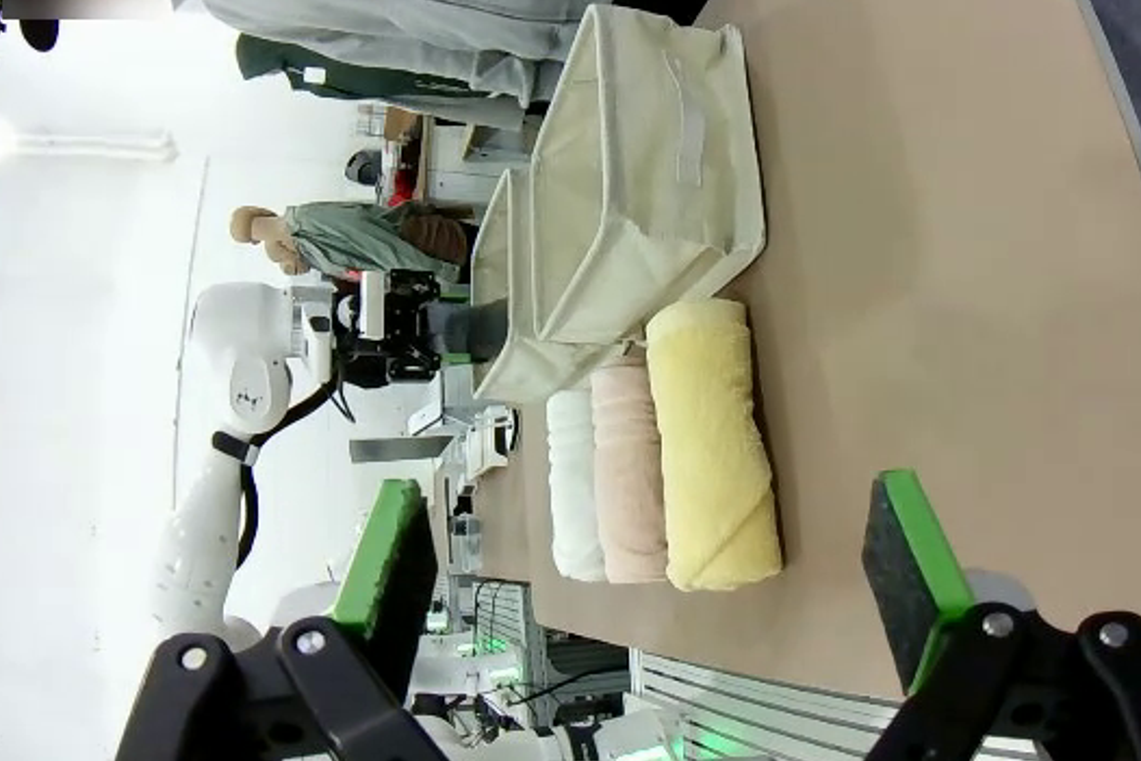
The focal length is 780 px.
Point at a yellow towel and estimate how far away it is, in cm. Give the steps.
Position in the image: (716, 475)
Endpoints: (700, 303), (727, 587)
Size in pixels = √((727 − 700)² + (587 − 303)²) = 285 px
Real size ≈ 20.8 cm
Depth = focal length × real size ÷ size in pixels = 780 × 20.8 ÷ 285 = 56.9 cm
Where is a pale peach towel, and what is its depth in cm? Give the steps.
Position in the image: (625, 417)
Endpoints: (621, 359), (634, 582)
Size in pixels = √((634 − 621)² + (582 − 359)²) = 223 px
Real size ≈ 20.8 cm
Depth = focal length × real size ÷ size in pixels = 780 × 20.8 ÷ 223 = 72.8 cm
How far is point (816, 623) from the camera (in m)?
0.49
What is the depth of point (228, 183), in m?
5.08
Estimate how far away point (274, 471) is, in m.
4.38
